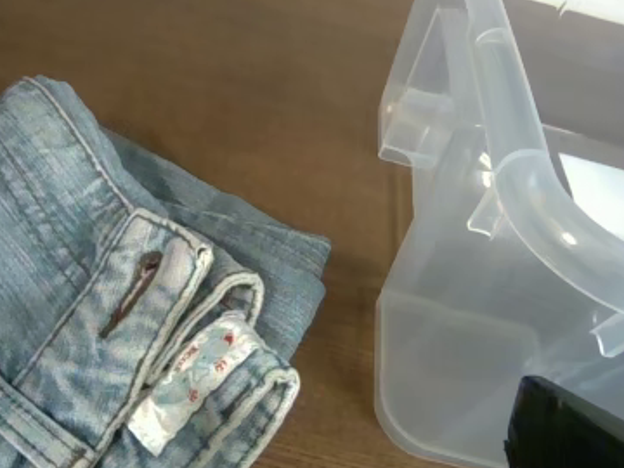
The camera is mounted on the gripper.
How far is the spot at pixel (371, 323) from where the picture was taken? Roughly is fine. ~0.26 metres.
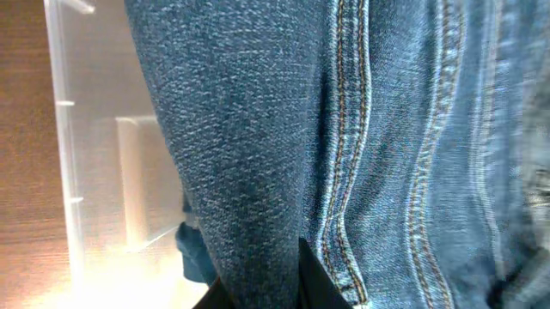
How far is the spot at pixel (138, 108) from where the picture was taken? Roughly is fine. ~0.27 metres.
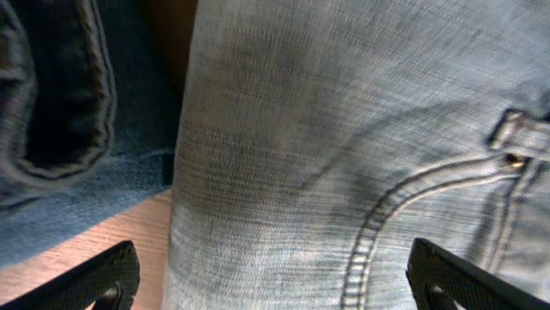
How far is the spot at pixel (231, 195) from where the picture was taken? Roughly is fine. ~0.09 metres.
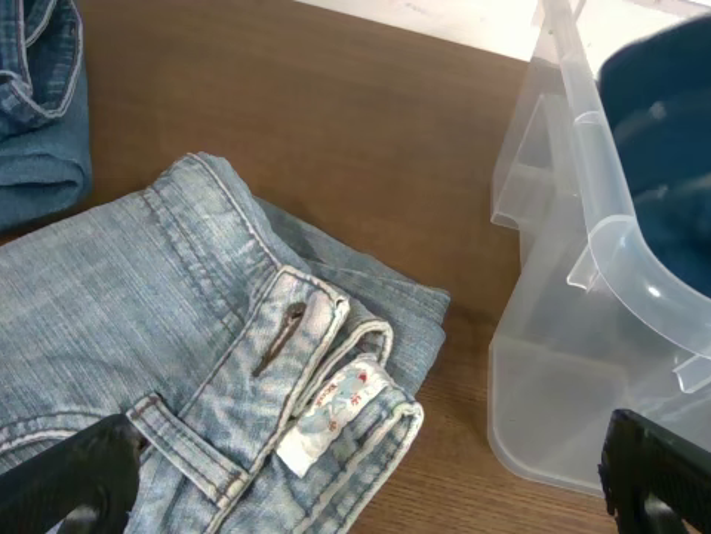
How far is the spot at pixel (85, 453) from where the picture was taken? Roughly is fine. ~0.08 metres.
